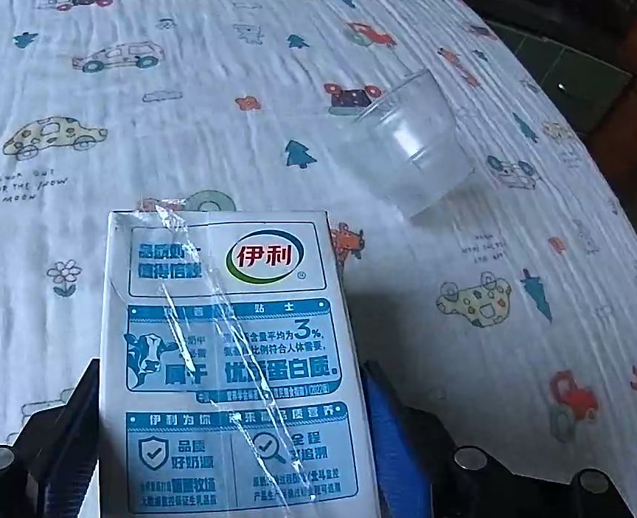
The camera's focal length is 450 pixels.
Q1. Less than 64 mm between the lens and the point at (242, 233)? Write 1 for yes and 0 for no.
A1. 0

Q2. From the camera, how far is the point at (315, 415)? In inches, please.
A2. I'd estimate 4 in.

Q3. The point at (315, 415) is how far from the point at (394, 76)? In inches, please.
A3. roughly 10 in

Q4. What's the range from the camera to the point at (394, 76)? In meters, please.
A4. Maybe 0.30 m.

